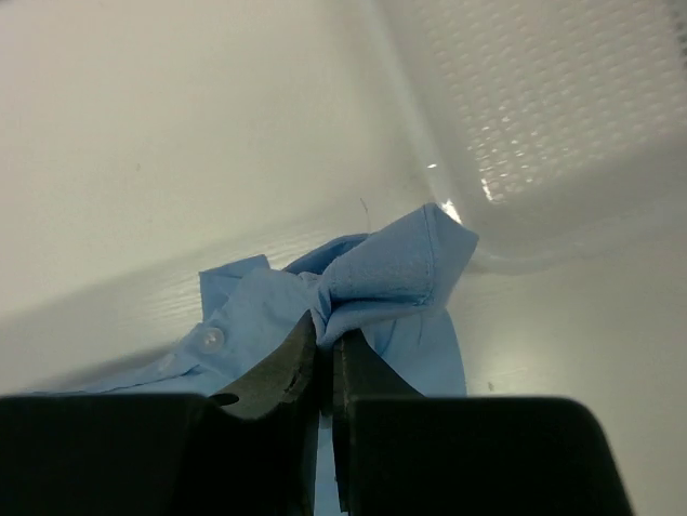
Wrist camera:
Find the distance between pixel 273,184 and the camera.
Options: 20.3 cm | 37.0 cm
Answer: 37.0 cm
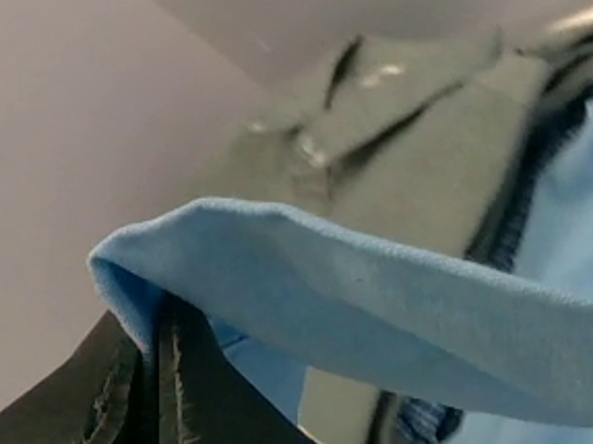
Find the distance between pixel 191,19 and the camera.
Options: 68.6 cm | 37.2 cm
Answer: 68.6 cm
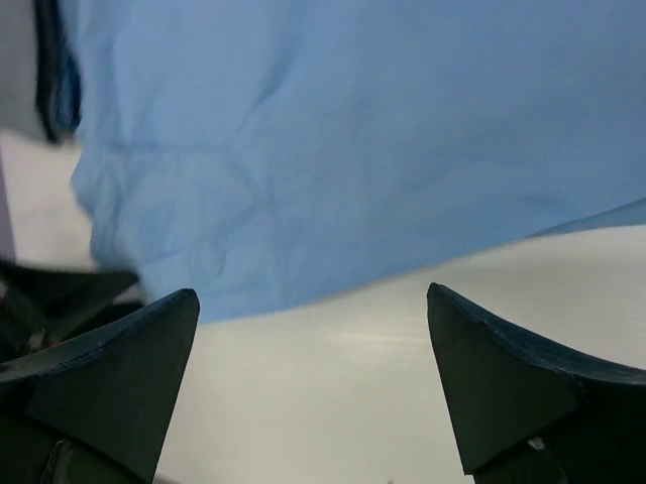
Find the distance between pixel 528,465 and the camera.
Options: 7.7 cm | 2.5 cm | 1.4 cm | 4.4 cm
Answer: 7.7 cm
